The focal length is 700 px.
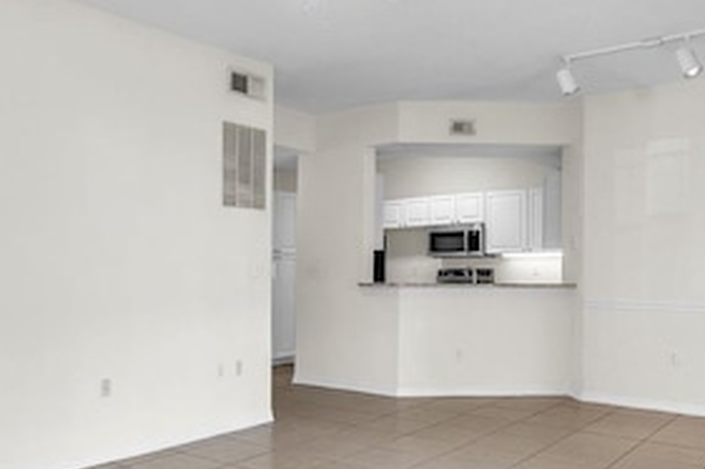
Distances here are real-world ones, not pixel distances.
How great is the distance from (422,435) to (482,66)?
280 centimetres

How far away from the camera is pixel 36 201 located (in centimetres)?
379

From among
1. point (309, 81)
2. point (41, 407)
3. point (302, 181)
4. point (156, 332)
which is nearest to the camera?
point (41, 407)

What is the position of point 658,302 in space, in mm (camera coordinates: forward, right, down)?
(6143, 2553, 590)

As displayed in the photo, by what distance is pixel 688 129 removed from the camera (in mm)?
6036

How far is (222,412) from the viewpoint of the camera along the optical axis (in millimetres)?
4938

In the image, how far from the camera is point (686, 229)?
604 cm

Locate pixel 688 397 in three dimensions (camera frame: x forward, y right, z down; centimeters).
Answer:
(600, 275, 137)

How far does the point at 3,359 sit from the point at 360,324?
3715 mm

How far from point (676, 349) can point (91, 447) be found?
471cm

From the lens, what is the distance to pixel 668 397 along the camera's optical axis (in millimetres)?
6078

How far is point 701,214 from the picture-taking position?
5986 millimetres

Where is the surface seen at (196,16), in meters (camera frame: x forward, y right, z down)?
(4.28, -0.96, -1.32)

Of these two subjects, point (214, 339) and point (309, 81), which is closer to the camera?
point (214, 339)

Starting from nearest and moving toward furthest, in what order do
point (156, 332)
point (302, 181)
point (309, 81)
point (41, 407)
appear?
point (41, 407) → point (156, 332) → point (309, 81) → point (302, 181)

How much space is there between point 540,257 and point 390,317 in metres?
2.36

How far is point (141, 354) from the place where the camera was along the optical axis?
436 centimetres

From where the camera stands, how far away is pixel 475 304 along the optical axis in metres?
6.70

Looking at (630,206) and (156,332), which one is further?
(630,206)

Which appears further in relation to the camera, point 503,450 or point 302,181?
point 302,181

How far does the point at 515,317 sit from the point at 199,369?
10.7 feet

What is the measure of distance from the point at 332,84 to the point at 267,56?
926 mm

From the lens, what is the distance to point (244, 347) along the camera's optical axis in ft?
16.9
